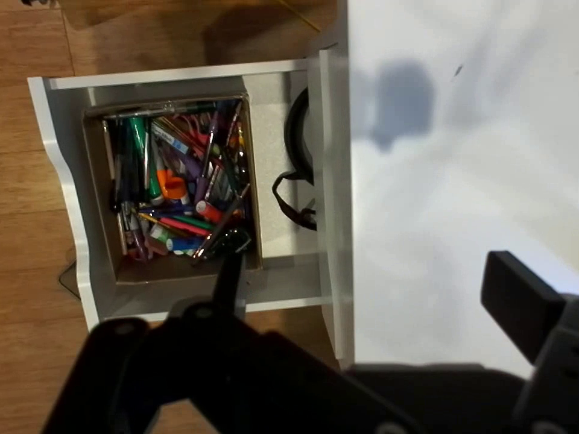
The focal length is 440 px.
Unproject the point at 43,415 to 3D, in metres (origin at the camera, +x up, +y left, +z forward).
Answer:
(-0.522, 0.647, 1.152)

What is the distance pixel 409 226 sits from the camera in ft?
0.943

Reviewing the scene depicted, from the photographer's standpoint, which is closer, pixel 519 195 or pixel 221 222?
pixel 519 195

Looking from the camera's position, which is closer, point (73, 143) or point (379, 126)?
point (379, 126)

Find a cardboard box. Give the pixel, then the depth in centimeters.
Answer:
(98, 159), 56.0 centimeters

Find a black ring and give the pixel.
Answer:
[292, 135]

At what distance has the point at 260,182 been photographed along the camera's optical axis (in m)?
0.669

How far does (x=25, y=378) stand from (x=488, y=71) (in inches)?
49.87

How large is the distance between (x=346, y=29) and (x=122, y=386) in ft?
0.736

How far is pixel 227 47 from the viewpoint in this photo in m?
0.937

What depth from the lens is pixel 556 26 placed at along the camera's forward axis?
0.840 ft

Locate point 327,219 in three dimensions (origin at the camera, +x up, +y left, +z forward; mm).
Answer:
(-2, -40, 462)

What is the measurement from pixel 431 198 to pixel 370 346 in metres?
0.114

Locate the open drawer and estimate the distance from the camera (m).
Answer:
[80,229], 0.551 m

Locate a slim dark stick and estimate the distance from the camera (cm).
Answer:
(221, 223), 60.7 cm

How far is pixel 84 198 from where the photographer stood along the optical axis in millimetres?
557

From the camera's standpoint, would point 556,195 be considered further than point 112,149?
No

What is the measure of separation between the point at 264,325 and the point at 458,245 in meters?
0.881

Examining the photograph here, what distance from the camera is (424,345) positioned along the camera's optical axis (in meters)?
0.318

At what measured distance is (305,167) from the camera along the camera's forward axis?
0.656 m

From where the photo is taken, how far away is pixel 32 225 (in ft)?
3.294
